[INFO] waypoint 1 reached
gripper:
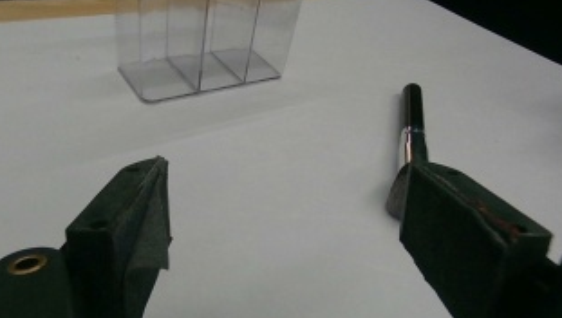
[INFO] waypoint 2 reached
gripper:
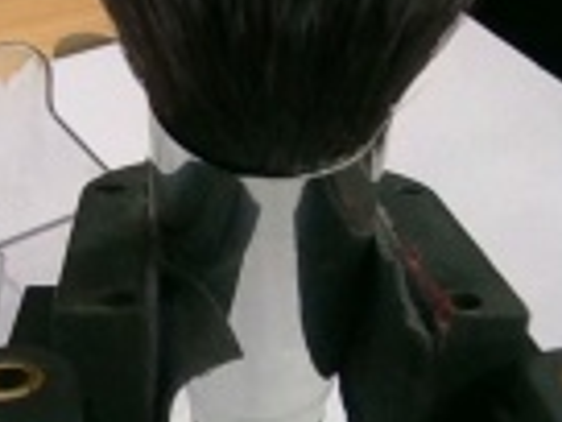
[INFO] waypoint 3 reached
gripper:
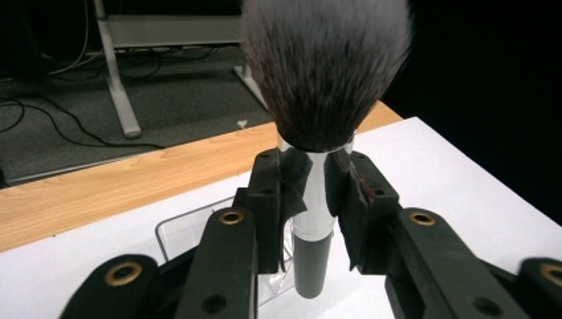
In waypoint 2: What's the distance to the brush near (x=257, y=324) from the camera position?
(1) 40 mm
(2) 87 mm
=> (2) 87 mm
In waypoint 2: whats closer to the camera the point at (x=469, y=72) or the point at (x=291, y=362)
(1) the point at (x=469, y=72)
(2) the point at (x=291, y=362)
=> (2) the point at (x=291, y=362)
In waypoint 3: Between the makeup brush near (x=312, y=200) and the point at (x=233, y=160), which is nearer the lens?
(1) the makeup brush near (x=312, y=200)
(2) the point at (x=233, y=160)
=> (1) the makeup brush near (x=312, y=200)
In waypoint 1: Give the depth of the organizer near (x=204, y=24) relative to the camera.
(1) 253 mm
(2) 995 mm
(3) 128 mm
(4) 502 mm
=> (1) 253 mm
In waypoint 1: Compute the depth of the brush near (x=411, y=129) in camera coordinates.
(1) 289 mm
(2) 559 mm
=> (1) 289 mm
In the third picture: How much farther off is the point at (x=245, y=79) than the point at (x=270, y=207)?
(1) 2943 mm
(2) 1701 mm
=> (2) 1701 mm
